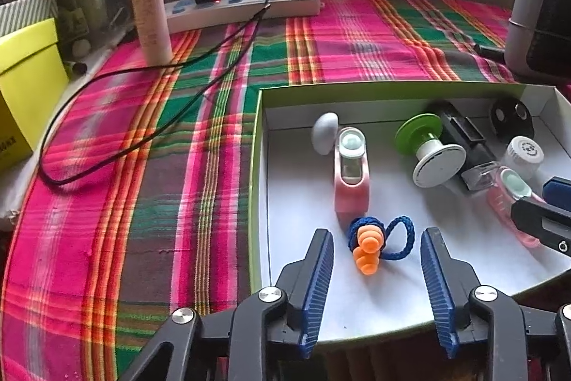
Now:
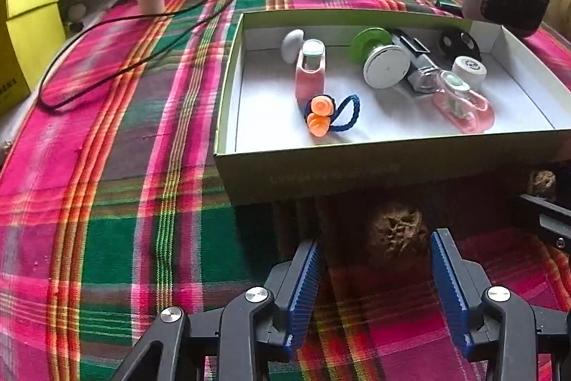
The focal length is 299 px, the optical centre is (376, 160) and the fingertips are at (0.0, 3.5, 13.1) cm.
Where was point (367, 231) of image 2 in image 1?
out of view
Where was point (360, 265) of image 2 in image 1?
out of view
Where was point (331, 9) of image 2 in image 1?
[369, 82]
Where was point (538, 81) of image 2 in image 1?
out of view
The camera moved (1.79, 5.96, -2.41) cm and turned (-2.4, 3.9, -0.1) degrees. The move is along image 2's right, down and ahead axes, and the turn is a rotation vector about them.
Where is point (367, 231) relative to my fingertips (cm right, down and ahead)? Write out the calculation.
In image 1: out of view, so can't triangulate
Depth by eye ~ 11.8 cm
Right of the camera = (x - centre x) * depth / focal length = (367 - 376) * 11.8 / 299 = -0.4 cm
Down from the camera = (y - centre y) * depth / focal length = (231 - 160) * 11.8 / 299 = 2.8 cm
From the fingertips = (right, down, depth) - fingertips = (-0.4, 2.8, 11.8) - (0.0, 3.5, 13.1) = (-0.4, -0.7, -1.3) cm
Is that point where the fingertips would close? yes
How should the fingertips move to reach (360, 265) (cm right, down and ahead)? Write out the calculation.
In image 1: out of view, so can't triangulate
Depth by eye ~ 12.6 cm
Right of the camera ~ -0.7 cm
Down from the camera ~ 4.6 cm
From the fingertips = (right, down, depth) - fingertips = (-0.7, 4.6, 12.6) - (0.0, 3.5, 13.1) = (-0.7, 1.1, -0.5) cm
Is that point where the fingertips would close? yes
